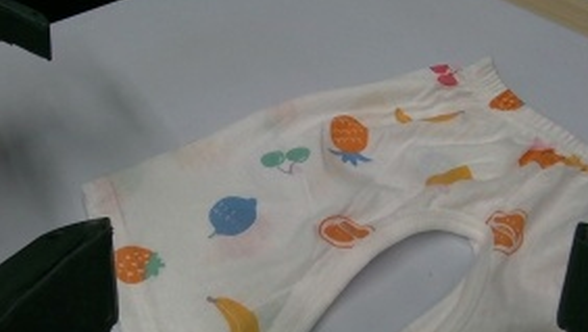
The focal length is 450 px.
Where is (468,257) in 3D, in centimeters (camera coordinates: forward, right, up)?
(22.9, 8.9, -4.7)

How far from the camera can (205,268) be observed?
0.773ft

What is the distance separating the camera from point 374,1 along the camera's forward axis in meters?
0.422

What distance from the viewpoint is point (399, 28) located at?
0.387 m

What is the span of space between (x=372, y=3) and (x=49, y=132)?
292 millimetres

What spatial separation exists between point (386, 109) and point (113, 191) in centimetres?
18.3

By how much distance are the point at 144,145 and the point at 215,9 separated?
18.5 cm

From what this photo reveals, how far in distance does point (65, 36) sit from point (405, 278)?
375 millimetres

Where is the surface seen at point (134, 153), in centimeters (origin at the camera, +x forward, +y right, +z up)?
(30.5, -10.7, 0.8)

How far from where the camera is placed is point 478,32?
1.223 feet

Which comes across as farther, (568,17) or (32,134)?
(568,17)

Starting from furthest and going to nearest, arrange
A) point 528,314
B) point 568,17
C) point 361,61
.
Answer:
point 568,17
point 361,61
point 528,314

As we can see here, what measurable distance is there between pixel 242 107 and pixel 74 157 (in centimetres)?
12.1

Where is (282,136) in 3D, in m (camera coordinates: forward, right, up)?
(0.302, -0.008, 0.019)

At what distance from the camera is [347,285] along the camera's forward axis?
0.223 metres

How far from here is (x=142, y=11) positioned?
0.442 metres

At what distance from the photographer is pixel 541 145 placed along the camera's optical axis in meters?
0.265

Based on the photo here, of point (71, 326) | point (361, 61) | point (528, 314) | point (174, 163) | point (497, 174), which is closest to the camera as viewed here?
point (71, 326)

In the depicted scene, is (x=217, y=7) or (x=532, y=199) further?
(x=217, y=7)

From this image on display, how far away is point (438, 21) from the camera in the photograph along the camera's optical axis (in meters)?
0.389

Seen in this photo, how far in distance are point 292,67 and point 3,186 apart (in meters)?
0.220

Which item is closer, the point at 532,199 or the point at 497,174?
the point at 532,199

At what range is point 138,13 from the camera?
441 mm
